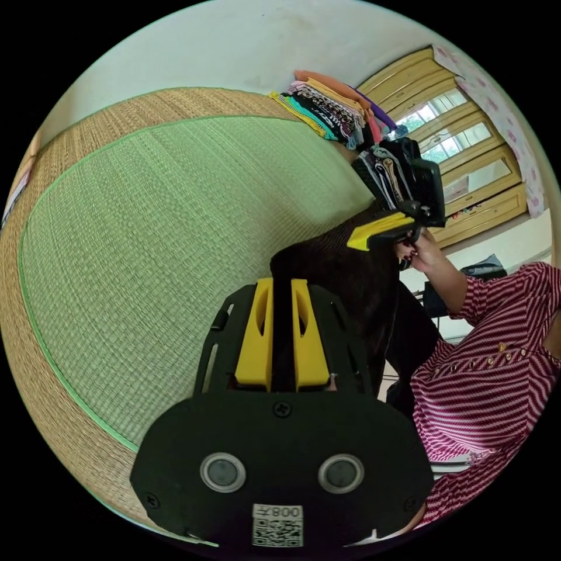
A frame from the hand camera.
(1) camera to the surface at [178, 367] distance pls
Measure in mm.
Solution: 150 millimetres
(2) camera to the surface at [394, 360] distance pls
Measure in mm.
Solution: 454 millimetres
(3) camera to the surface at [345, 151] distance pls
Measure in mm.
Solution: 718 millimetres
